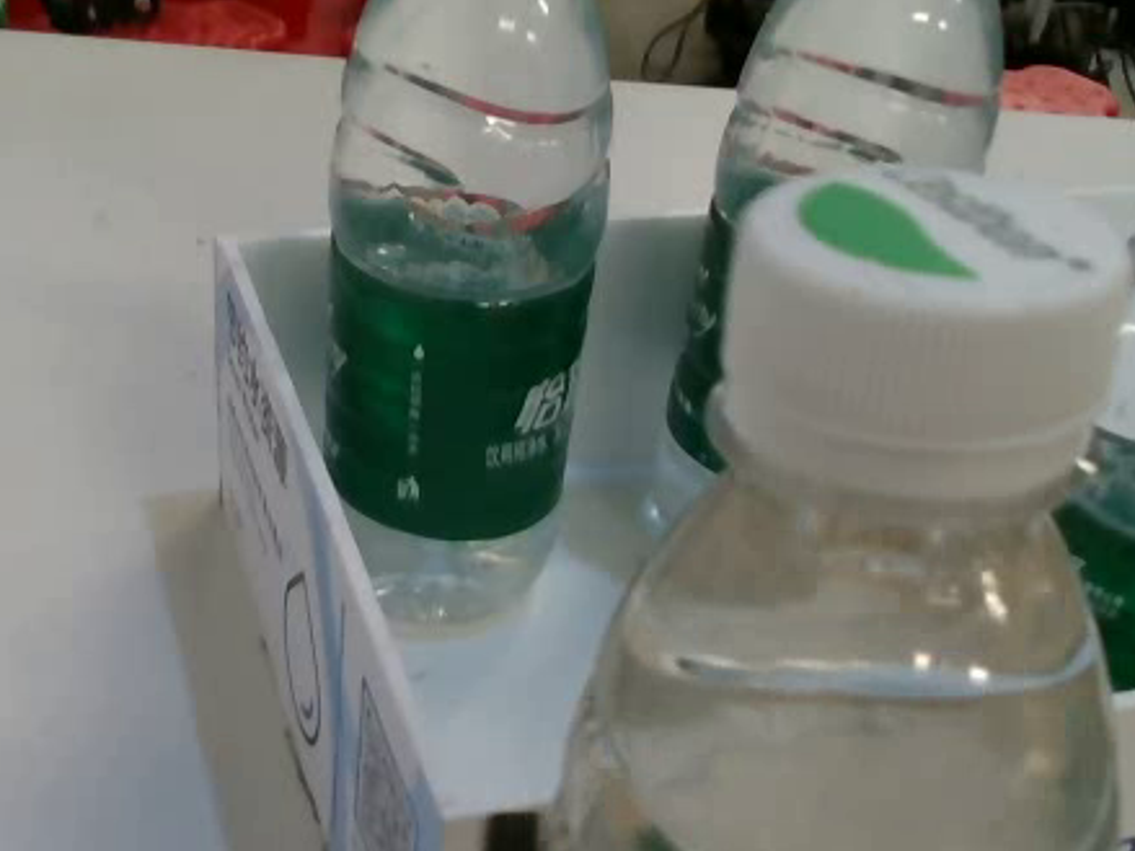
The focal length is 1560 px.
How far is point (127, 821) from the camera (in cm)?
34.0
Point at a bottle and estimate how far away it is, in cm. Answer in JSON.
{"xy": [477, 96], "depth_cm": 30.5}
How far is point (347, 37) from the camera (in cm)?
91.1
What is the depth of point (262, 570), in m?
0.374
